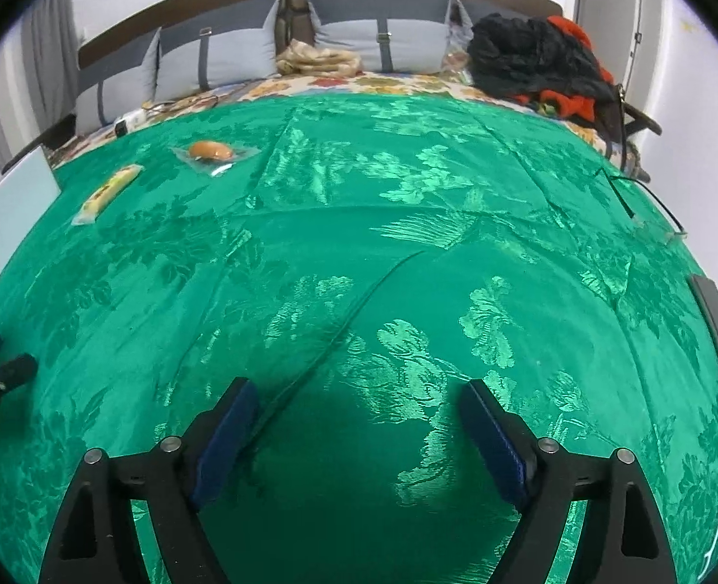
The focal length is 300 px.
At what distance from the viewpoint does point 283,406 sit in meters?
0.11

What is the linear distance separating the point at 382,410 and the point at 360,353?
2.7 cm

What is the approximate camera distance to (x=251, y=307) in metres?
0.14

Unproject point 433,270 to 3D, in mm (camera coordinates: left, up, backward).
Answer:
(-40, 12, -160)

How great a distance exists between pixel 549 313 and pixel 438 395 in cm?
8.3

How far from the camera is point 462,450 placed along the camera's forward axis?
102 mm

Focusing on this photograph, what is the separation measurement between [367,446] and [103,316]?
17.6 cm

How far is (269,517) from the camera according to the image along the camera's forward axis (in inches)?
3.34

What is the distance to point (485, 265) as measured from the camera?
0.16m

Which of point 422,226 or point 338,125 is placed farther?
point 338,125

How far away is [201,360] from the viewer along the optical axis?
0.12m

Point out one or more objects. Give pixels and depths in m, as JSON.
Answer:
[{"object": "packet", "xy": [108, 192], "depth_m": 0.224}, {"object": "fold ridge", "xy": [350, 321], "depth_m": 0.140}, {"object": "floral cover", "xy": [350, 84], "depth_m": 0.766}, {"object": "bun", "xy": [211, 151], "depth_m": 0.247}]

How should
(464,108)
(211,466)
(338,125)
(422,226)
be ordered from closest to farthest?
(211,466) → (422,226) → (338,125) → (464,108)

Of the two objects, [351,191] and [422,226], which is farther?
[351,191]

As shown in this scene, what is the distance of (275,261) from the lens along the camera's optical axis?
164 millimetres

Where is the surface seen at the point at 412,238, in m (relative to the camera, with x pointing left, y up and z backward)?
(-0.032, 0.032, -0.177)

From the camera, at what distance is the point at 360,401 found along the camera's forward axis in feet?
0.38

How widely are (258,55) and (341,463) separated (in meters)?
1.30
